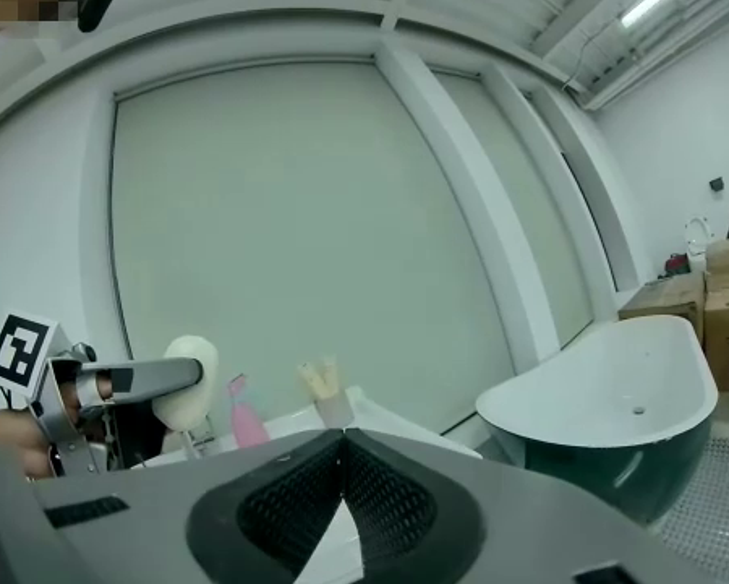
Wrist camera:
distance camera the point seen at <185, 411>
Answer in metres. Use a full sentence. From the viewpoint of this photo, the point seen at <185, 411> is 0.176 metres away.
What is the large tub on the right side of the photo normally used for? Taking a bath
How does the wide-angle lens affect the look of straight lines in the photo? The lens makes straight edges, such as the window frames, look curved.
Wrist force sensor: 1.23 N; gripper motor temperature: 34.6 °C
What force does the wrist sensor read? 1.23 N
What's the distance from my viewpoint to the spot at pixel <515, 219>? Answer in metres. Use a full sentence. From the look of it, the spot at pixel <515, 219> is 1.128 metres from the camera.
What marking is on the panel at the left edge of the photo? It has a black and white square marker pattern, like a printed code.
